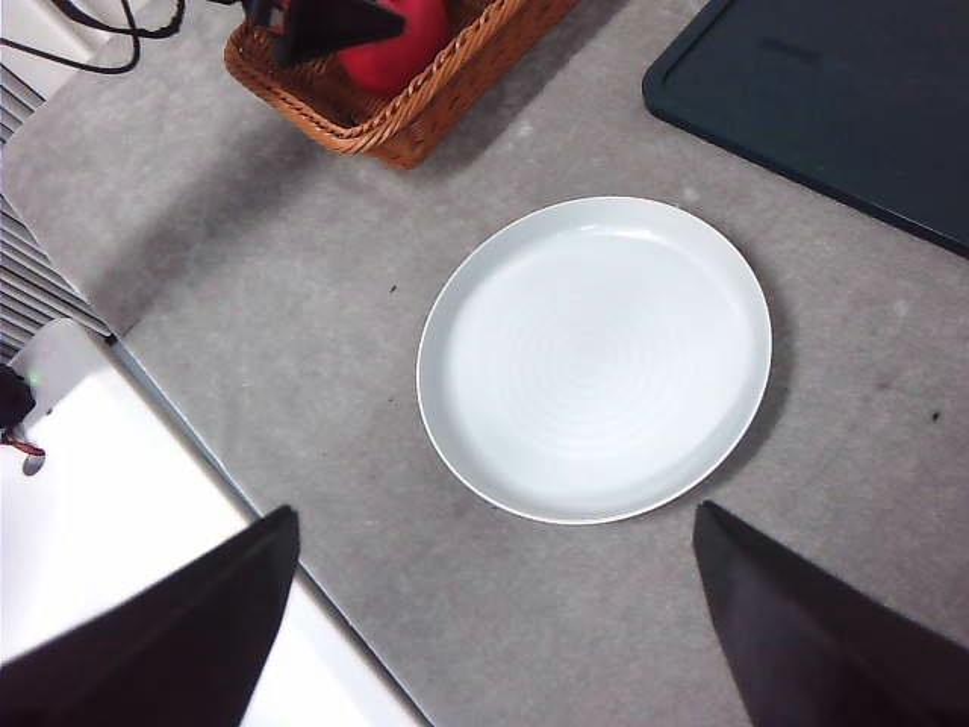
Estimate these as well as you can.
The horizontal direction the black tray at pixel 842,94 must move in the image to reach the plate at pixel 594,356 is left.
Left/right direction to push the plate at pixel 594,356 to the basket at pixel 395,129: left.
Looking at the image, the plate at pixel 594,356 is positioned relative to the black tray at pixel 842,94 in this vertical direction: down.
